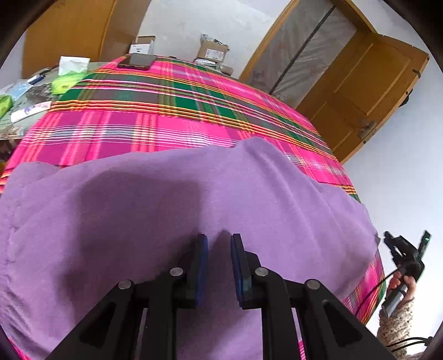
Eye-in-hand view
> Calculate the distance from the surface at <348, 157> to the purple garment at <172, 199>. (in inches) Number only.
52.9
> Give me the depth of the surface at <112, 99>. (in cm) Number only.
18.4
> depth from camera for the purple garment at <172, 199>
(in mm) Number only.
127
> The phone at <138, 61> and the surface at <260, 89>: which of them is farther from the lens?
surface at <260, 89>
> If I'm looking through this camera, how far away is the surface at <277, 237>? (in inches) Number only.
6.2
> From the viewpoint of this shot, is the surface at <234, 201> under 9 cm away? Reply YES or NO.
NO
